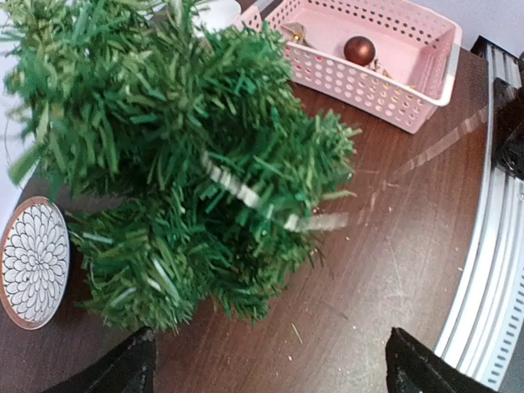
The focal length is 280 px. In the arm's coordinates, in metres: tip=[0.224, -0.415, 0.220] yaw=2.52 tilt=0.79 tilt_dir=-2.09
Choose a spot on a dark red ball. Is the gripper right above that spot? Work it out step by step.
Dark red ball: at (359, 49)
Spot straight below the gripper: (292, 319)
Offset right in the picture ~ 0.110 m
Offset up in the picture ~ 0.344 m
Picture right, in the arm's axes = (cos(yaw), sin(yaw)) = (cos(2.52), sin(2.52)) = (-0.813, 0.582)
Picture up, in the arm's axes = (-sin(yaw), cos(yaw)) = (-0.582, -0.813)
Move = offset right * picture right + offset up * picture up = 0.110 * (-0.813, 0.582) + 0.344 * (-0.582, -0.813) = (-0.290, -0.216) m
Goal = tip + move = (0.224, -0.415) + (-0.290, -0.216) = (-0.066, -0.631) m
Distance to move = sqrt((-0.290)**2 + (-0.216)**2) = 0.362 m
Lined up (within 0.02 m)? 0.362 >= 0.02, so no
